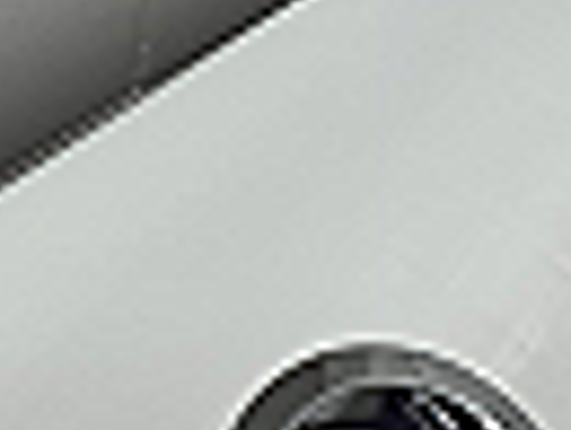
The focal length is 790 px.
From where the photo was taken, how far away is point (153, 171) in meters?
0.180

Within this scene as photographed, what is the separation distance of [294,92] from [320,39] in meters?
0.029

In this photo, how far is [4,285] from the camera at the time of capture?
0.160 meters

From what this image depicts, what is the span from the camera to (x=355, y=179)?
0.183 meters

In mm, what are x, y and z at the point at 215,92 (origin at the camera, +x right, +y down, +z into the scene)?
(-18, -32, 203)

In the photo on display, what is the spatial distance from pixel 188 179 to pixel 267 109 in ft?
0.106

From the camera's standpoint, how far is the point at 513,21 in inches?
9.05

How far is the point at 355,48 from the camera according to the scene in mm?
221

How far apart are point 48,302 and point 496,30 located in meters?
0.146

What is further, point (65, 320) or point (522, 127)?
point (522, 127)

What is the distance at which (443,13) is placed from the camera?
0.770ft

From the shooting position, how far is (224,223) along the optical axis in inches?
6.73

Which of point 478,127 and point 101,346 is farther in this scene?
point 478,127

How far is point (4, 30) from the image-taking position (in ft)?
0.531

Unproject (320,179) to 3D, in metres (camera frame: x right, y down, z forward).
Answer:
(0.008, -0.008, 0.182)

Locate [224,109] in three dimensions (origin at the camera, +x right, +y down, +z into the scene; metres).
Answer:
(-0.015, -0.027, 0.198)

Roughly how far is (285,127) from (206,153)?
0.070 feet

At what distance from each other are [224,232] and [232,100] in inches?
1.80

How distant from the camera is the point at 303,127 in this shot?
0.637 feet

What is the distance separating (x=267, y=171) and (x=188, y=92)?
1.41 inches
